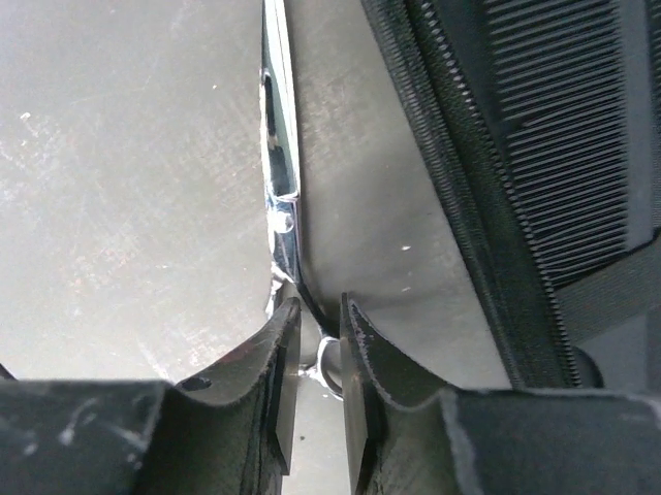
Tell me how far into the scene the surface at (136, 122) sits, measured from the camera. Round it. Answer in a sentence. The surface at (136, 122) appears at a camera distance of 0.14 metres.
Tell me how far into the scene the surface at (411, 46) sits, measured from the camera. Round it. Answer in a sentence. The surface at (411, 46) appears at a camera distance of 0.09 metres.
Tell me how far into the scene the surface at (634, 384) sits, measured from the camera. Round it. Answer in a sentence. The surface at (634, 384) appears at a camera distance of 0.12 metres.
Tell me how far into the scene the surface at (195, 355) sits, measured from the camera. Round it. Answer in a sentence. The surface at (195, 355) appears at a camera distance of 0.17 metres.
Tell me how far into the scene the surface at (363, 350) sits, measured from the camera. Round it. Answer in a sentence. The surface at (363, 350) appears at a camera distance of 0.10 metres.
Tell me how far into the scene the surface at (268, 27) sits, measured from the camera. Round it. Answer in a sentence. The surface at (268, 27) appears at a camera distance of 0.12 metres.
